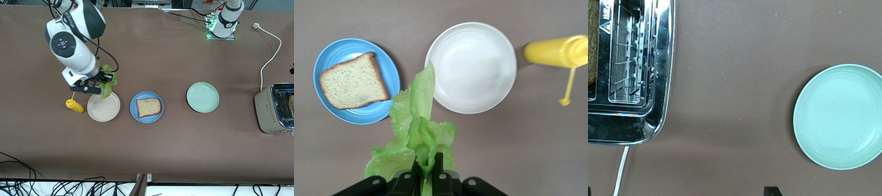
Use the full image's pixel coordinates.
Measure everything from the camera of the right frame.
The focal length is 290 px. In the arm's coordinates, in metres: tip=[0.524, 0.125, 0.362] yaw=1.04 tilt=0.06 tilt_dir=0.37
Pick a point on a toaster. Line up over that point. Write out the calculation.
Toaster: at (607, 37)
Going straight down, the gripper lands at: (681, 91)
Gap right in the picture ≈ -0.082 m
Gap up in the picture ≈ 0.094 m
Picture right, in the arm's axes = (cos(yaw), sin(yaw)) = (cos(1.04), sin(1.04)) = (0.506, 0.862)
Picture up, in the arm's axes = (-sin(yaw), cos(yaw)) = (-0.862, 0.506)
Move = gap right × picture right + gap up × picture up = -0.082 × (0.506, 0.862) + 0.094 × (-0.862, 0.506) = (-0.123, -0.023) m
Target = tip + move = (0.524, 0.125) + (-0.123, -0.023) = (0.401, 0.102) m
Length of the move = √((-0.123)² + (-0.023)²) = 0.125 m
Already lined up (within 0.02 m)? 0.125 ≥ 0.02, so no
